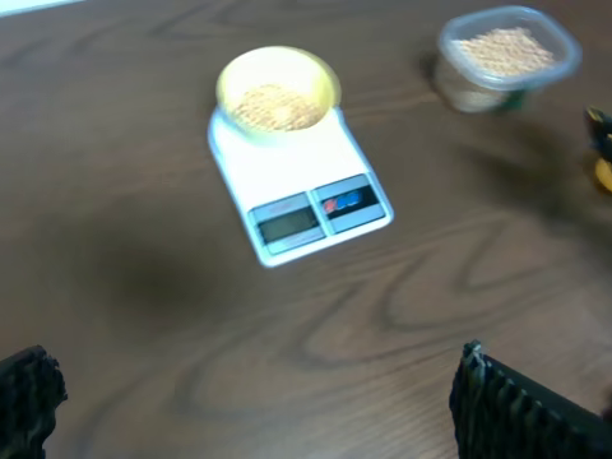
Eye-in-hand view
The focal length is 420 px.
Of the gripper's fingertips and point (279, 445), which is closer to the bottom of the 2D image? point (279, 445)
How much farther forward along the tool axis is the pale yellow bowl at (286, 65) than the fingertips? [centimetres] 41.4
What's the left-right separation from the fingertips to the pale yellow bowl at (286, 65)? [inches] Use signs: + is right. 1.1
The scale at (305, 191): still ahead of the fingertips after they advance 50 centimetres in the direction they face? no
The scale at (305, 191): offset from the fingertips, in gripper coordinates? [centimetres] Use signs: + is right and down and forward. 4.8, 8.5, 34.2
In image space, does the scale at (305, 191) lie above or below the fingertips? above
